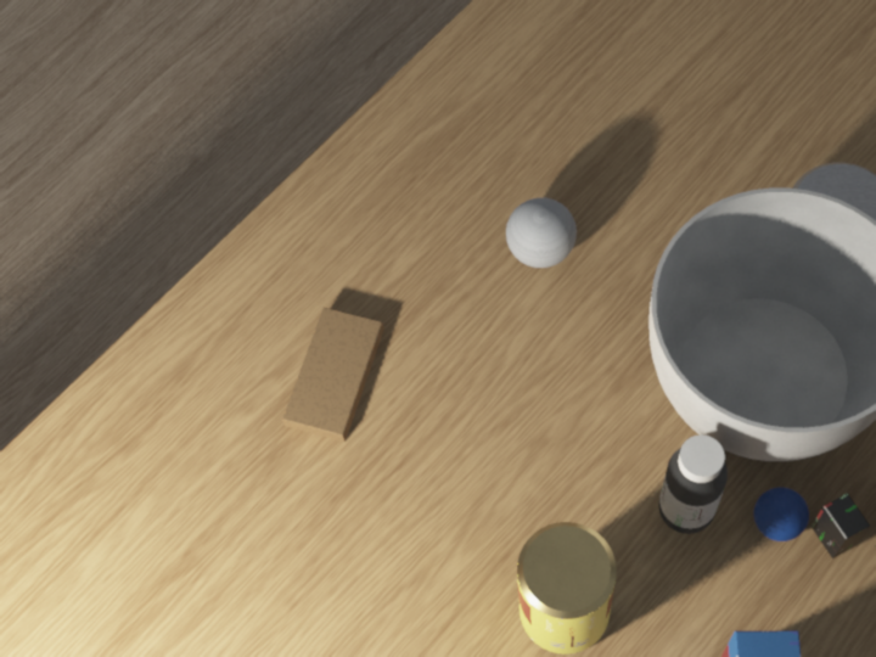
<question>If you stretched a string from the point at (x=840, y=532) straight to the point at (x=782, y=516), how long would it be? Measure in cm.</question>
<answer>4.2</answer>
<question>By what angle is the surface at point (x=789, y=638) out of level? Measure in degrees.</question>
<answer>2</answer>
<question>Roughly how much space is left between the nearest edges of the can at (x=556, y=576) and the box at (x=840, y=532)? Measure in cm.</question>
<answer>16.2</answer>
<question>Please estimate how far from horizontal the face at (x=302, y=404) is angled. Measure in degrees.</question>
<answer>0</answer>
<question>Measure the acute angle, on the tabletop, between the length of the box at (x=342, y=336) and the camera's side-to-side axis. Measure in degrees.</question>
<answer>73</answer>
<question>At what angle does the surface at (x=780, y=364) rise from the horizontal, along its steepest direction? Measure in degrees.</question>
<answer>0</answer>
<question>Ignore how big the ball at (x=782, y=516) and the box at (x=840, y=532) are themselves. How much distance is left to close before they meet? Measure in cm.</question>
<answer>0.5</answer>
